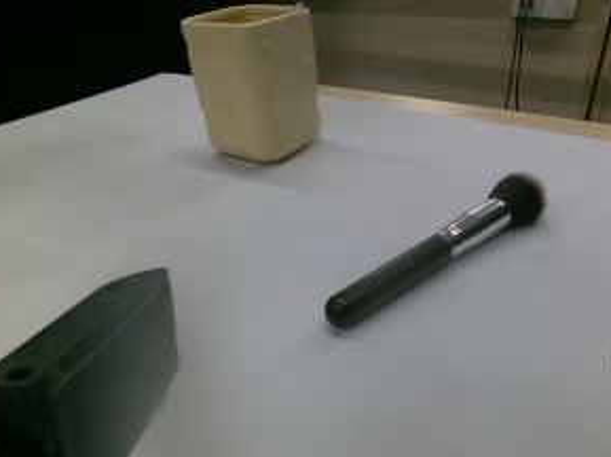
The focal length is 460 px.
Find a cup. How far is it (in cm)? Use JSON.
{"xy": [250, 41], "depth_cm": 32.3}
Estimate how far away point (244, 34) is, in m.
0.319
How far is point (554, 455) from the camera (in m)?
0.166
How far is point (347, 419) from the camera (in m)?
0.184
